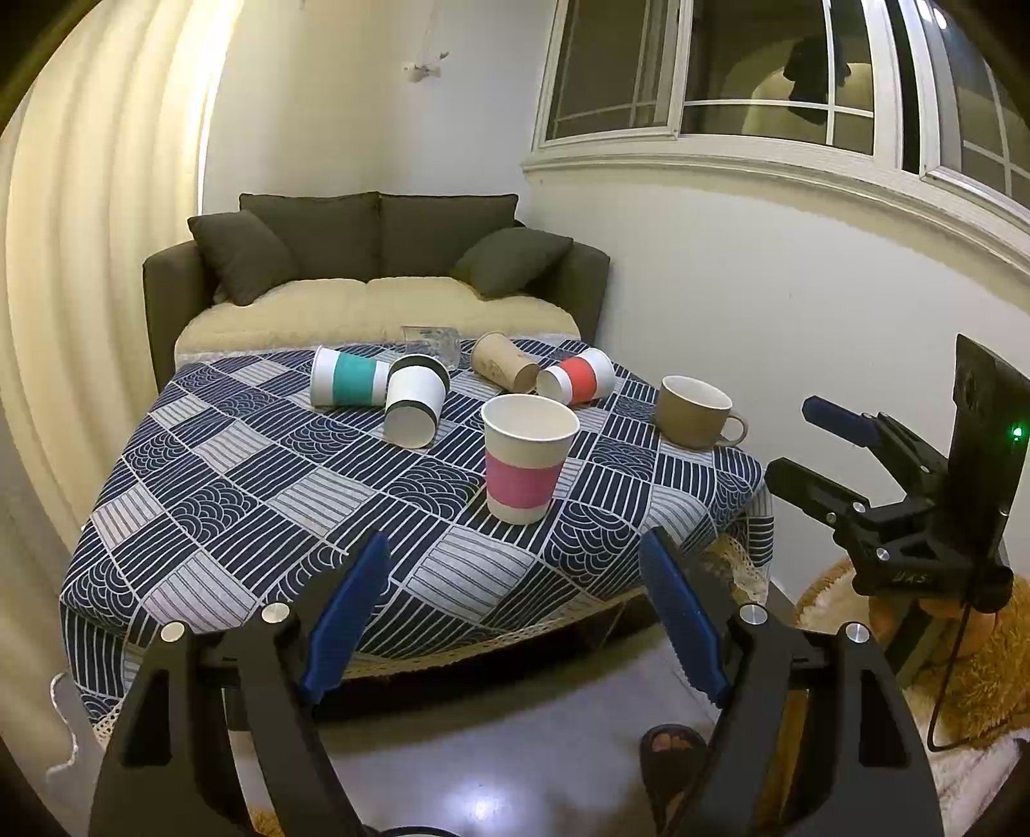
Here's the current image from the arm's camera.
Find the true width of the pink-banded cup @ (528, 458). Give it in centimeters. about 6 cm
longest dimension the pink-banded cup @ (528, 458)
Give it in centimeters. about 11 cm
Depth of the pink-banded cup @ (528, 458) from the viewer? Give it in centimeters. about 29 cm
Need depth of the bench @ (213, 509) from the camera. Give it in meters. about 0.27 m
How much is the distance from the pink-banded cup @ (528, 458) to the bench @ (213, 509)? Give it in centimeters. about 28 cm
